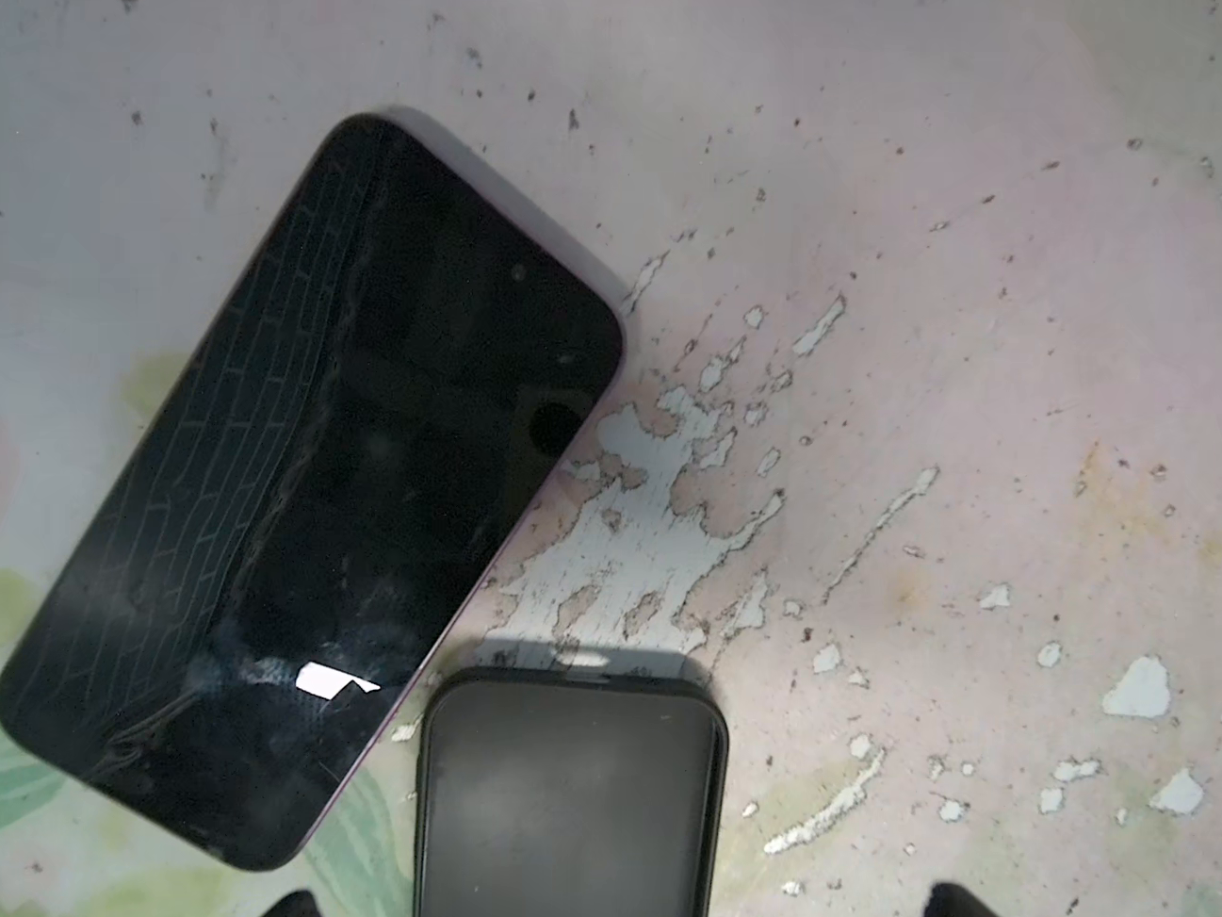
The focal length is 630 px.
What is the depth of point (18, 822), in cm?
14.5
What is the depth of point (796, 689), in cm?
16.5
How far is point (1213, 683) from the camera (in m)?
0.182
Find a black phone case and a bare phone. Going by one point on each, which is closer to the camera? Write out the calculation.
Black phone case: pixel (565, 862), depth ~ 16.2 cm
Bare phone: pixel (311, 490), depth ~ 13.4 cm
Compare the depths: 13.4 < 16.2
Closer: bare phone
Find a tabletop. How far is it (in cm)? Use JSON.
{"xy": [1011, 323], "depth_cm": 15.8}
